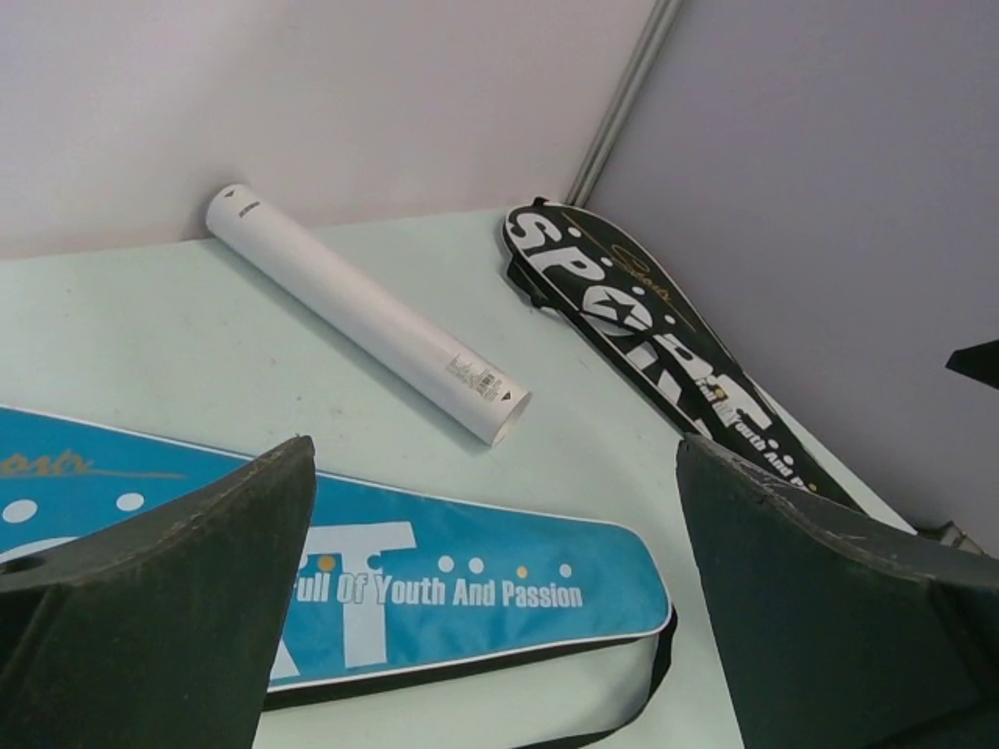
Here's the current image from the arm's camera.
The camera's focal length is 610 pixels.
is the gripper right of the white shuttle tube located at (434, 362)
Answer yes or no. Yes
please estimate depth for the blue cover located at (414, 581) Approx. 17 inches
Which way must you shift to be aligned with the blue cover: left or right? Left
how far till the fingertips are even with the white shuttle tube Approx. 12 inches
